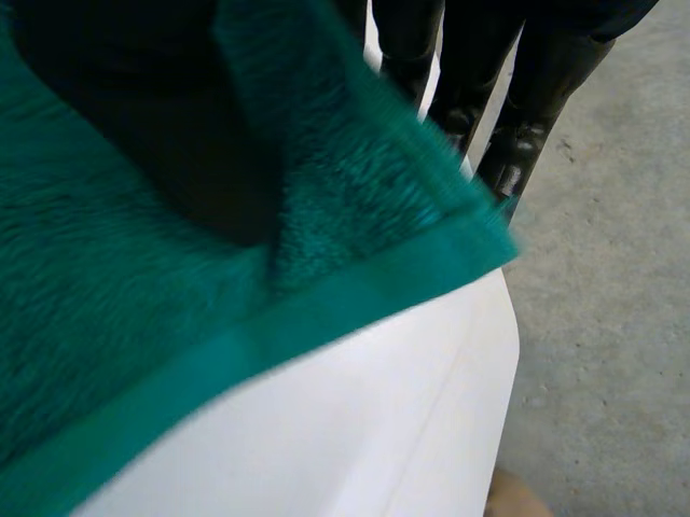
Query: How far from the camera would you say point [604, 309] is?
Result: 52.5 cm
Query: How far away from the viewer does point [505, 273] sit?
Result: 56.9 cm
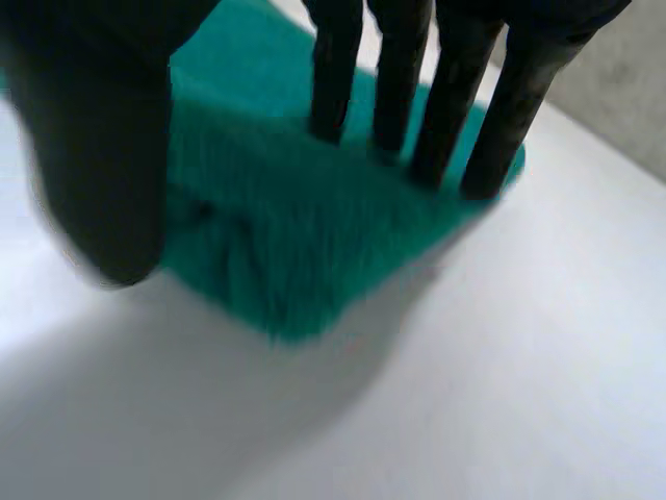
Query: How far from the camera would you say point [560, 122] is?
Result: 52.6 cm
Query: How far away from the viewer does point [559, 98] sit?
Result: 56.3 cm
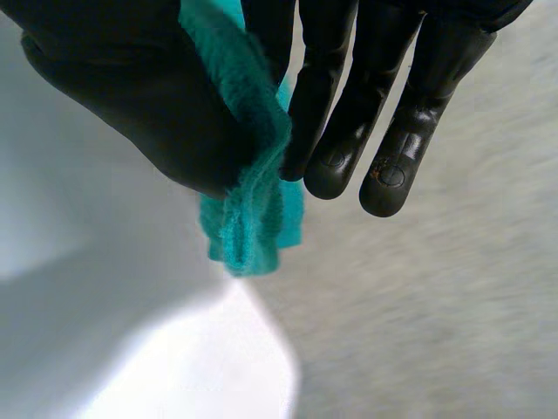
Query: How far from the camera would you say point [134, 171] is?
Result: 57.8 cm
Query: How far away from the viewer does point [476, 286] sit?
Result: 59.3 cm
